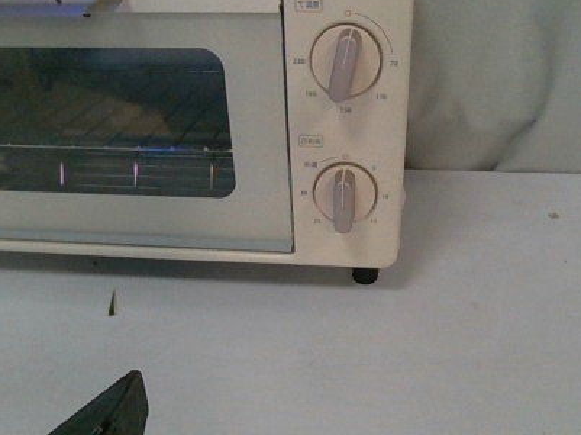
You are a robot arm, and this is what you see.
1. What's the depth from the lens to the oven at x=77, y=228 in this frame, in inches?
roughly 15.0 inches
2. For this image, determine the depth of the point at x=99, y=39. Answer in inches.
roughly 12.4 inches
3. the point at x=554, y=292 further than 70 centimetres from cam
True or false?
false
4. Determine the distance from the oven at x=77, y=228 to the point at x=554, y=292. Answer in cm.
roughly 31.9 centimetres
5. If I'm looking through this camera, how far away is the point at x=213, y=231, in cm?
roughly 36.3 centimetres
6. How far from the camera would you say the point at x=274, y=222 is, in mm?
roughly 354 millimetres
